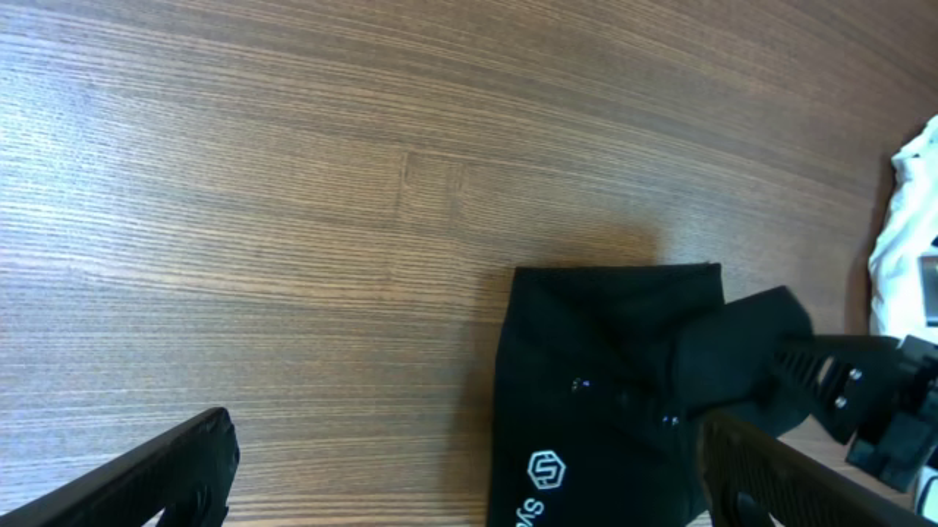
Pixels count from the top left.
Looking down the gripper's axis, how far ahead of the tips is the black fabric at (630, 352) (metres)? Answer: approx. 0.197 m
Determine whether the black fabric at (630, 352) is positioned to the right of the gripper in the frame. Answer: yes
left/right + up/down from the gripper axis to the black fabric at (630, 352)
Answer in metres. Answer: right 0.111 m and down 0.127 m
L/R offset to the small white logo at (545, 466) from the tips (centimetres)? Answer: right 5.1 cm
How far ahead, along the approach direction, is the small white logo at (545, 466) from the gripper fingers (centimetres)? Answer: approx. 15.2 cm
